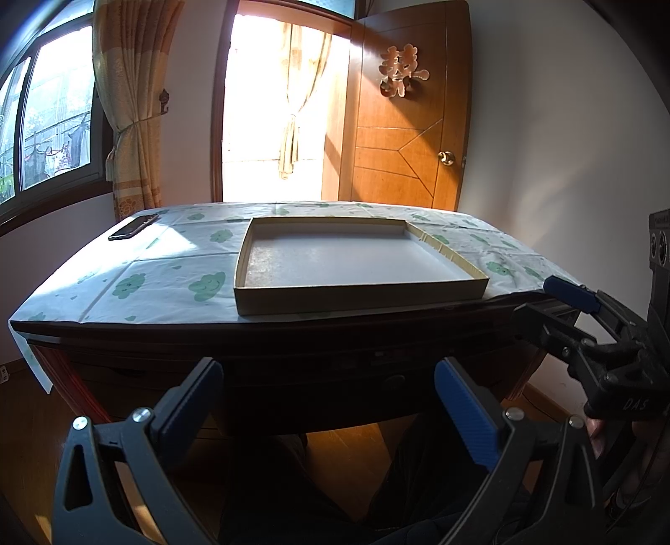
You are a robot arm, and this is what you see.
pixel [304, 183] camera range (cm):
301.1
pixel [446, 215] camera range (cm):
73.9
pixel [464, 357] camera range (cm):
29.1
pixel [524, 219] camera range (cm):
81.1
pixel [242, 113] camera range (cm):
223.4
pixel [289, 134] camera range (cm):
258.2
